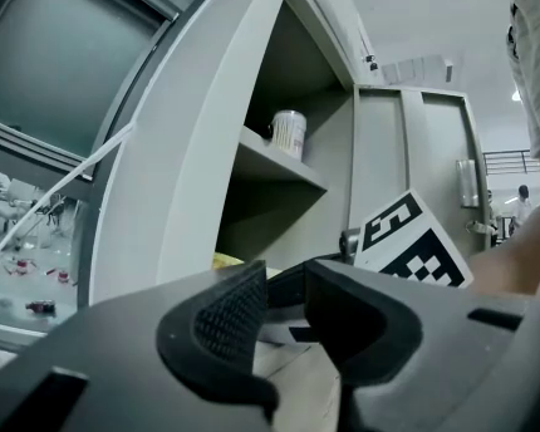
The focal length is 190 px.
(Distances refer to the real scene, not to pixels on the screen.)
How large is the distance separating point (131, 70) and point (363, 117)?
858mm

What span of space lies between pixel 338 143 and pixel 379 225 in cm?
26.5

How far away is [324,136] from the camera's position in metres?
0.369

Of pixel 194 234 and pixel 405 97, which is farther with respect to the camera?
pixel 405 97

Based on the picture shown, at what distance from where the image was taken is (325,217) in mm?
348

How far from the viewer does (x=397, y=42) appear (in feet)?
3.533

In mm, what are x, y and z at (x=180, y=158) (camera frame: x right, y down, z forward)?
(-48, -29, 94)

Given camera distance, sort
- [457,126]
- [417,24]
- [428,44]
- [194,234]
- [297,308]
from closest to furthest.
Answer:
[194,234] → [297,308] → [457,126] → [417,24] → [428,44]

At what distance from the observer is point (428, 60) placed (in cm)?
192.6

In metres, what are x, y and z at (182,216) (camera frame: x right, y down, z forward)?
(-0.044, 0.001, 0.094)

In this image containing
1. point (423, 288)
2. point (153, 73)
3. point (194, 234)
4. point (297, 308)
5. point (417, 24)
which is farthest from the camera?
point (417, 24)

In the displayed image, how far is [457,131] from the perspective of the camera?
0.244 m

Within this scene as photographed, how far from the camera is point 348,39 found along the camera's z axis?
0.914ft

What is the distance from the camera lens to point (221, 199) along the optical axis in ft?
0.361

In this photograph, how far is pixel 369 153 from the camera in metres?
0.311

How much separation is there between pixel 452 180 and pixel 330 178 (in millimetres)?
233

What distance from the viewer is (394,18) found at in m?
0.858

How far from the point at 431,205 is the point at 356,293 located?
11.95 inches

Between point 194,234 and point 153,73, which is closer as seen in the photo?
point 194,234

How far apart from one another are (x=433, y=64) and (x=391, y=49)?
2179mm

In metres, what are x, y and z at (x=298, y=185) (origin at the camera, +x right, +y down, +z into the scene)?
(0.060, -0.065, 0.396)

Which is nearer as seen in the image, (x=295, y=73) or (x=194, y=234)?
(x=194, y=234)

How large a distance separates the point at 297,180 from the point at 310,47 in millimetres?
264
